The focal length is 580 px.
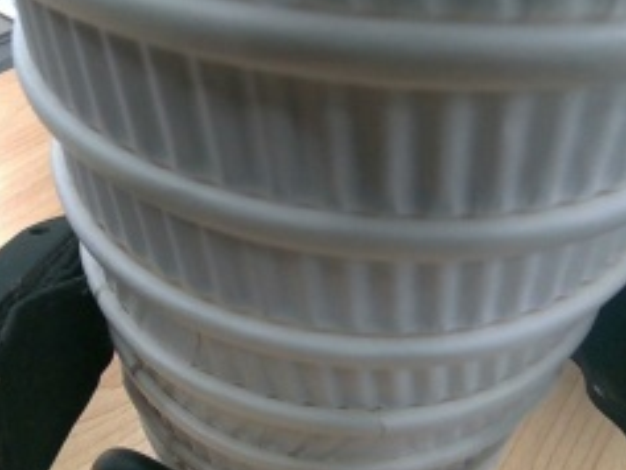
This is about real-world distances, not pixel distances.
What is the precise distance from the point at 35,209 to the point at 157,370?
28.8 cm

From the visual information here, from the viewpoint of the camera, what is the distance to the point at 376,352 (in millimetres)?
53

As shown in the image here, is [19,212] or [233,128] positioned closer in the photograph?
[233,128]

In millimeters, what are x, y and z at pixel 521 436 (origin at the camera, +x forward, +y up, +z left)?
(237, -84, -86)

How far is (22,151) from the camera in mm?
353

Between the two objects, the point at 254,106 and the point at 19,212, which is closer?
the point at 254,106

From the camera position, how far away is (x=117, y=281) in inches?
2.37

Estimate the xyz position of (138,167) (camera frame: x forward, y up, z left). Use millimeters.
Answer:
(47, 6, 14)

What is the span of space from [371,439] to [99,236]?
0.122 feet

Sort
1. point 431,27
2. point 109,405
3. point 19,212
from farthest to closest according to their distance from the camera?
point 19,212 > point 109,405 > point 431,27

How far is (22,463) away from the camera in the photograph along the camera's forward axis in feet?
0.238

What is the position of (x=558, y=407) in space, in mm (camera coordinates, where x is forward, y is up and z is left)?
(247, -75, -106)

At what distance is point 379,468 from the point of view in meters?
0.068

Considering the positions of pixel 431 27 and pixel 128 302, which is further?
pixel 128 302

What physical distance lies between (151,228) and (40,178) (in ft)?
1.052

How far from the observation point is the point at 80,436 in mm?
226

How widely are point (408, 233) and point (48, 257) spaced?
2.28 inches

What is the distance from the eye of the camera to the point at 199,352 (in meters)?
0.061

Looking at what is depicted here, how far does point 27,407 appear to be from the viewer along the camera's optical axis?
74 millimetres

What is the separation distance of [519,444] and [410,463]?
0.190 m

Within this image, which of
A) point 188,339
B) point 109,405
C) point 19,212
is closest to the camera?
point 188,339

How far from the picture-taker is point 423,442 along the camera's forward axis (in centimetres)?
6.7
